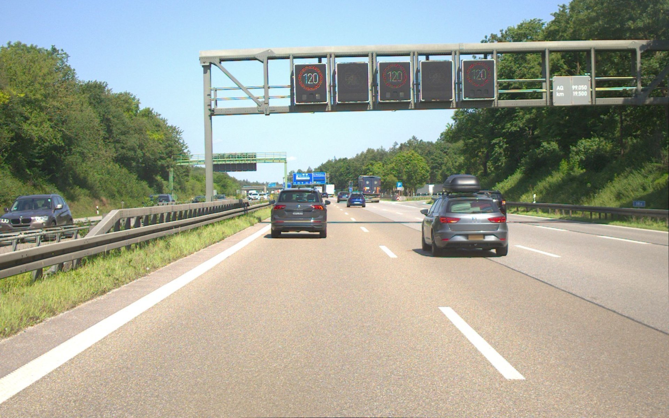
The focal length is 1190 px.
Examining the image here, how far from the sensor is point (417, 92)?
54.2 metres

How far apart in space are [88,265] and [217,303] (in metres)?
4.17

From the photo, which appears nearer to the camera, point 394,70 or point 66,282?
point 66,282

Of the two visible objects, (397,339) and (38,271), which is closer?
(397,339)

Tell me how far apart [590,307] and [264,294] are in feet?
15.4

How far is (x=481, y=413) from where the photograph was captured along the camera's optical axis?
813 cm

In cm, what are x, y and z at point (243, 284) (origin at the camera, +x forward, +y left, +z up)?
(1897, 142, -126)

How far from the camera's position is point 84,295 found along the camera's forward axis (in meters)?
15.3

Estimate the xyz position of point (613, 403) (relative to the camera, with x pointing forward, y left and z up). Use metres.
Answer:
(8.54, -2.01, -1.41)

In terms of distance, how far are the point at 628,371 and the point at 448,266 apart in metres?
13.3

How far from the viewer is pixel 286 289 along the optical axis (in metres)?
18.3

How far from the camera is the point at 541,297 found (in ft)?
55.0

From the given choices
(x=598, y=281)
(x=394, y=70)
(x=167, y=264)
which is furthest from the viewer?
(x=394, y=70)

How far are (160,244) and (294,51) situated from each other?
3064 cm

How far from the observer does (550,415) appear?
813 centimetres

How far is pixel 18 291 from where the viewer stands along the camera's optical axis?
14.8m

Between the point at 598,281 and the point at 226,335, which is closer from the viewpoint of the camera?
the point at 226,335

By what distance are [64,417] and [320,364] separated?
2916mm

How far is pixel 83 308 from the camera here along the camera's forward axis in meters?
15.1

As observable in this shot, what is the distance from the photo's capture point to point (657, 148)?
7594 centimetres

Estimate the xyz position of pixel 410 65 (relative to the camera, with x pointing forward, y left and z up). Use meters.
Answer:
(53.91, -3.53, 6.23)

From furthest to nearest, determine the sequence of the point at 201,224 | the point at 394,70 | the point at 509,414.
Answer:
the point at 394,70 > the point at 201,224 > the point at 509,414

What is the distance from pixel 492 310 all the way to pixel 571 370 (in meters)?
4.90
